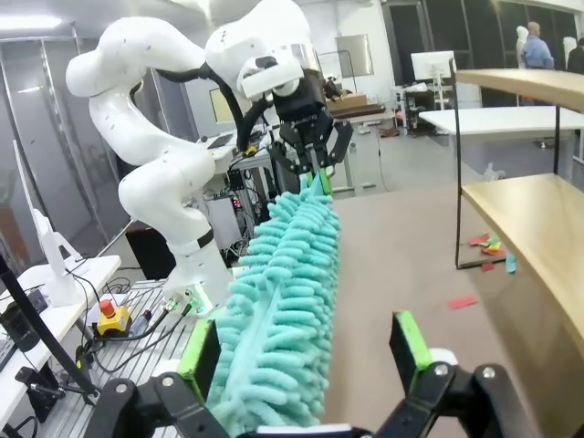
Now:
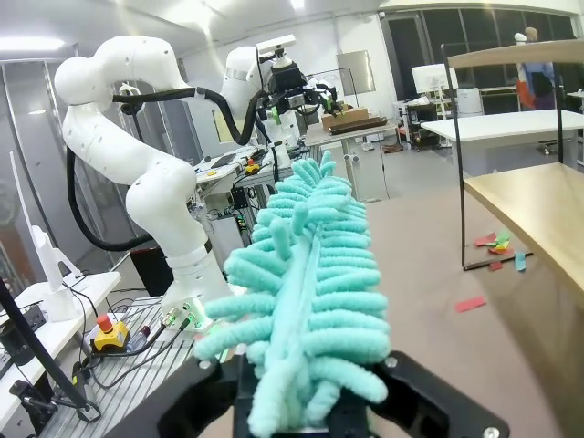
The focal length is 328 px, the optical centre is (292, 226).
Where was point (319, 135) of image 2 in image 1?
hidden
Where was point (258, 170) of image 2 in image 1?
[255, 152]
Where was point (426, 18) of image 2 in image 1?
[428, 6]
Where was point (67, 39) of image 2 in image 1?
[65, 18]
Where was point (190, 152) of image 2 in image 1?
[184, 131]
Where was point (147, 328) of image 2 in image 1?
[148, 312]
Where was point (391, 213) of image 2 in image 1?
[389, 206]
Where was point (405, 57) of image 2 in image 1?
[405, 43]
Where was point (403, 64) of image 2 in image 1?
[403, 49]
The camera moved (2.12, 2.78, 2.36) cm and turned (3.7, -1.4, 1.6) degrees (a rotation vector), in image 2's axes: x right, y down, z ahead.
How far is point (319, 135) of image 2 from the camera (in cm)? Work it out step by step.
Match in image 1: hidden, so can't triangulate
Depth by eye ≈ 228.5 cm
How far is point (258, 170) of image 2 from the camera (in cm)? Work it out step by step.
Match in image 1: (255, 152)
Lens distortion: small
Without the rotation = (255, 152) rotated by (-3.7, 1.4, -1.6) degrees = (262, 175)
Disparity in y = 175 − 170 = 5 px, too small to triangulate
Depth by eye ≈ 221.1 cm
